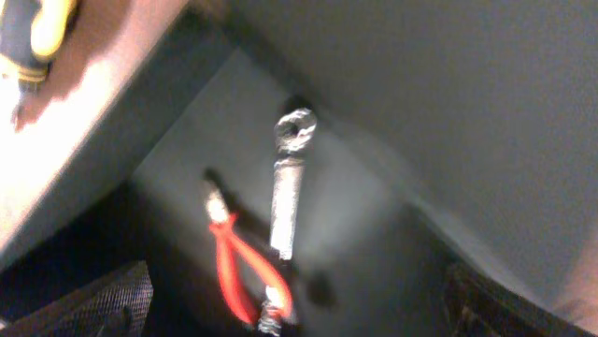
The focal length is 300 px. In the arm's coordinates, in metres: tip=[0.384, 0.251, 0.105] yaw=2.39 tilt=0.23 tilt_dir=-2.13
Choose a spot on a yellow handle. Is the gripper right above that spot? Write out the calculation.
Yellow handle: at (49, 24)
Spot straight below the gripper: (304, 186)
Error right in the image ≈ -0.146 m
Error up in the image ≈ 0.098 m
Image right, in the arm's axes = (cos(yaw), sin(yaw)) = (cos(2.39), sin(2.39)) = (-0.731, 0.683)
Image up, in the arm's axes = (-sin(yaw), cos(yaw)) = (-0.683, -0.731)
Move = error right × image right + error up × image up = -0.146 × (-0.731, 0.683) + 0.098 × (-0.683, -0.731) = (0.040, -0.171) m
Target = tip + move = (0.384, 0.251) + (0.040, -0.171) = (0.424, 0.080) m
Length of the move = √(0.040² + (-0.171)²) = 0.176 m
Lined up (within 0.02 m)? 0.176 ≥ 0.02, so no
